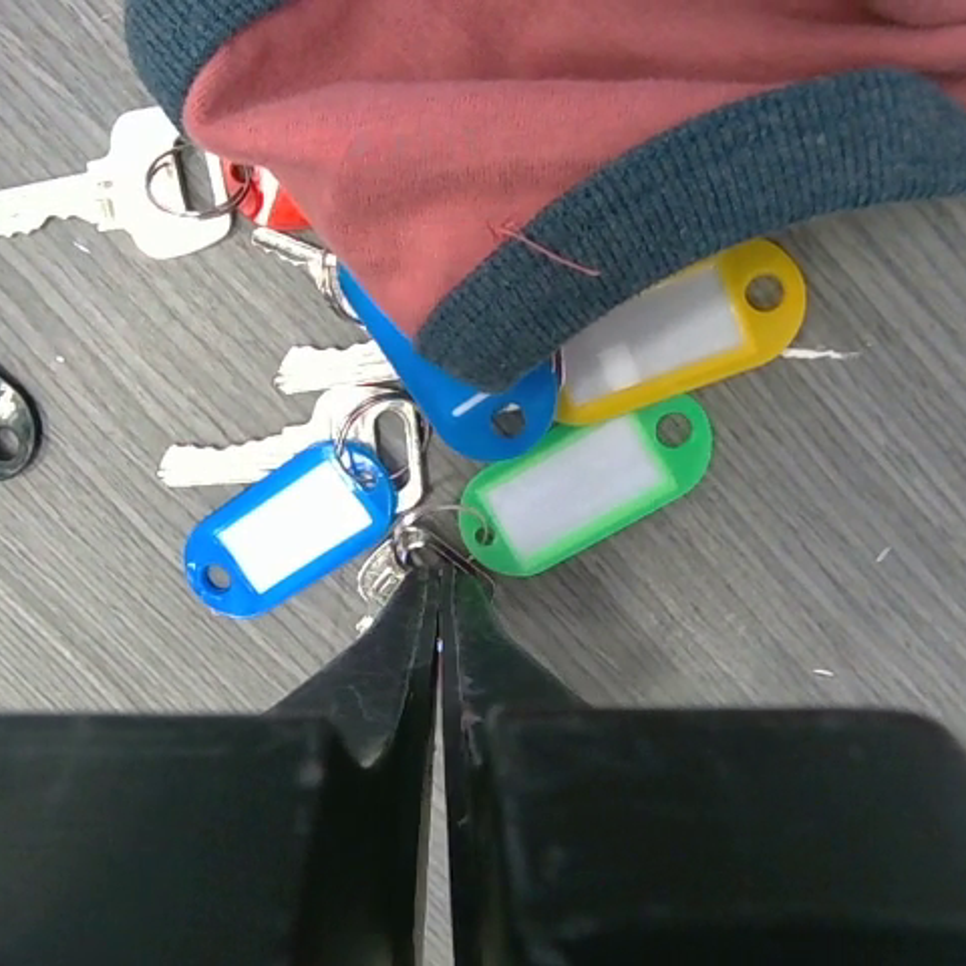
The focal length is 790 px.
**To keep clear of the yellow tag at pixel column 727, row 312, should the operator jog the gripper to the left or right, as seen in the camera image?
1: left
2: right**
1: left

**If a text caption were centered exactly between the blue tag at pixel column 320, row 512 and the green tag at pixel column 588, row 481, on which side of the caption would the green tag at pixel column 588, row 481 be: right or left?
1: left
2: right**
2: right

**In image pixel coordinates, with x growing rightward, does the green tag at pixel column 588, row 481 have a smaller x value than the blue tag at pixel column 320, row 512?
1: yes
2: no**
2: no

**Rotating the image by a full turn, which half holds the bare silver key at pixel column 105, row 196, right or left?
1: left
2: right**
1: left

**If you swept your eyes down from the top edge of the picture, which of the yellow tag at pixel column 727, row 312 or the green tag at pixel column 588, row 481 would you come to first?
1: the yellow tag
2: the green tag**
1: the yellow tag

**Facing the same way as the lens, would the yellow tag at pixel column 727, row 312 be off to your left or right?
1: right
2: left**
1: right

